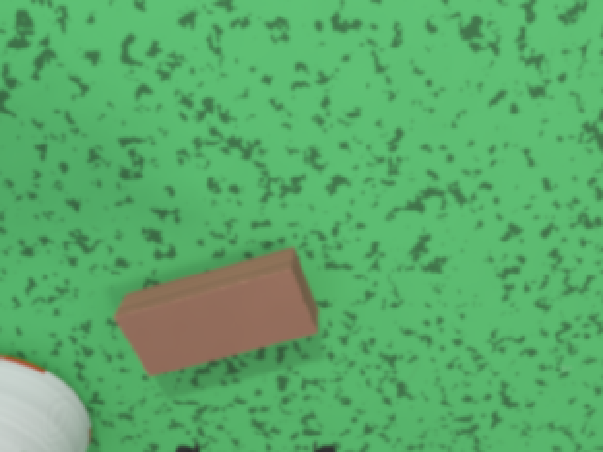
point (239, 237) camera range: 0.25m
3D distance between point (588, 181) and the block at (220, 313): 0.15m
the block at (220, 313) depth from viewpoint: 0.24m
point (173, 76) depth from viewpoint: 0.22m
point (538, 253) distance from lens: 0.24m
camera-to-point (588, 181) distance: 0.23m
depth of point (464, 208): 0.24m
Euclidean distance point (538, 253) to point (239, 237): 0.12m
